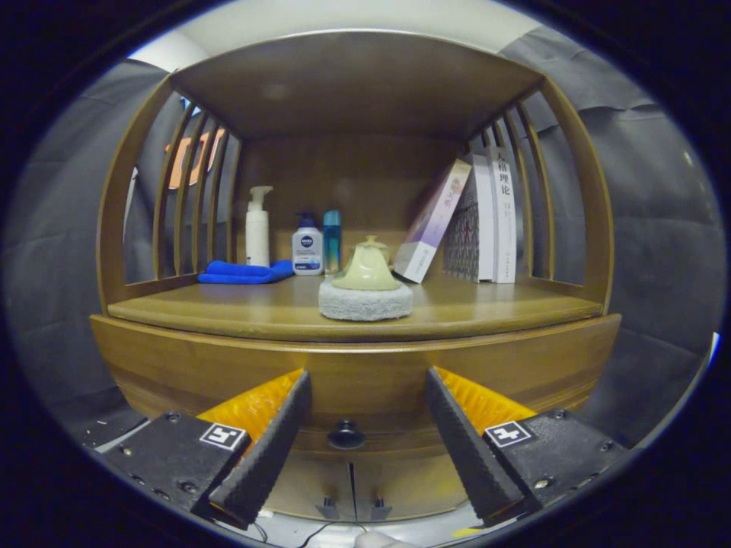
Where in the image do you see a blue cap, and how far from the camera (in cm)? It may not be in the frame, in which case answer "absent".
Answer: (308, 219), 45.5 centimeters
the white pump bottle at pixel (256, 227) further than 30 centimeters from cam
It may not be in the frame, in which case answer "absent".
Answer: yes
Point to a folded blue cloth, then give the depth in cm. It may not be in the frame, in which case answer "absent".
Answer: (245, 272), 35.3 centimeters
